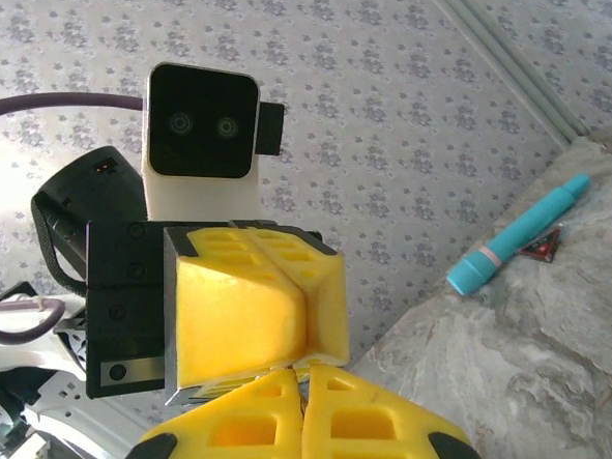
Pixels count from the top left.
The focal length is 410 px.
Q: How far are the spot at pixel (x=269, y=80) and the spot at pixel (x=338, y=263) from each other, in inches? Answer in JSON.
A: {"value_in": 26.3}
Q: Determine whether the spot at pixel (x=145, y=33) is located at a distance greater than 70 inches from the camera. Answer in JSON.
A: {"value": false}
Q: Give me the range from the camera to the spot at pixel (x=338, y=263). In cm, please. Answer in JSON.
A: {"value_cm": 11.7}
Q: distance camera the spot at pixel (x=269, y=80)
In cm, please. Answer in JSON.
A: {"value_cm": 72.1}
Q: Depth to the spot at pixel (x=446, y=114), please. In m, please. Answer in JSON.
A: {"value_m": 0.756}
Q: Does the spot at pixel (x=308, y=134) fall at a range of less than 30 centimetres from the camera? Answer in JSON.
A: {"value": false}
